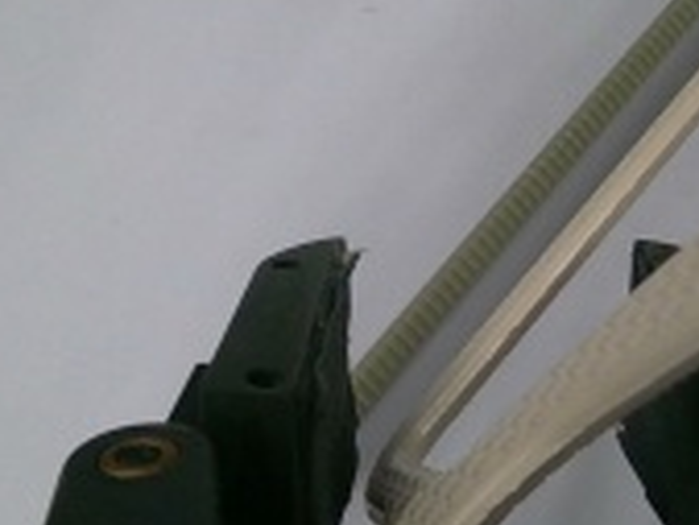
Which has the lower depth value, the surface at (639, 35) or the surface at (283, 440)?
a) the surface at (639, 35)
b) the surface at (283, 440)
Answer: b
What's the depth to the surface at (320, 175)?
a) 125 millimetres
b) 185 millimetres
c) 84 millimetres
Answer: b
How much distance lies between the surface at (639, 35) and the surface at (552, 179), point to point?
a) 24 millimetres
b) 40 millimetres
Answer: b
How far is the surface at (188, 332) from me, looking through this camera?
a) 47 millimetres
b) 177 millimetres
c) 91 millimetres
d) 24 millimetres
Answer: b
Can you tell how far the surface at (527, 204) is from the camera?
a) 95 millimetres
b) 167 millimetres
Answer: b
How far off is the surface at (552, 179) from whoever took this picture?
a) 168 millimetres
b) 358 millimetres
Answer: a
